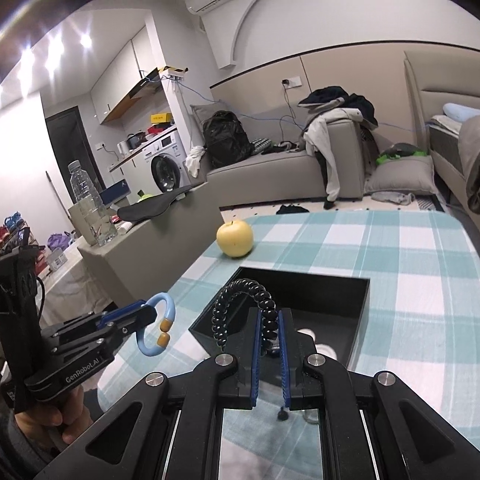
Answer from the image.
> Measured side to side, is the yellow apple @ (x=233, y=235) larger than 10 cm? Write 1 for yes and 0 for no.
0
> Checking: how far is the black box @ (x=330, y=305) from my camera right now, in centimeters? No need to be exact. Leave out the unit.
28
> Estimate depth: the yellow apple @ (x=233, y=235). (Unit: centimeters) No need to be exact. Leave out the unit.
44
